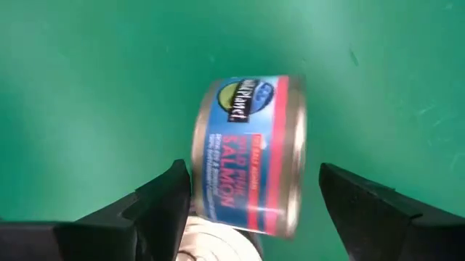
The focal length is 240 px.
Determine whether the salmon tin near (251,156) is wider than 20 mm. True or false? True
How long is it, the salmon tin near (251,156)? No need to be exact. Roughly 6 cm at its longest.
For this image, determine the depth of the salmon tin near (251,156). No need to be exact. About 8 cm from the camera.
